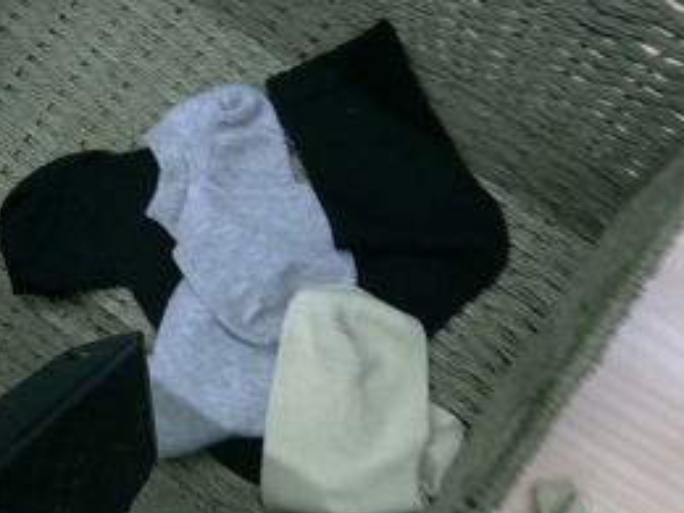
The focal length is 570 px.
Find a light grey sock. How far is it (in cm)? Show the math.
Location: (245, 219)
Edge pixels: (247, 87), (255, 434)
Apparent size = √((255 − 247)² + (434 − 87)²) = 347 px
Real size ≈ 17.4 cm
Depth = focal length × real size ÷ apparent size = 570 × 17.4 ÷ 347 = 28.6 cm
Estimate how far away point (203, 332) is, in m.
0.264
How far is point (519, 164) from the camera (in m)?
0.294
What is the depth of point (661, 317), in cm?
28.6
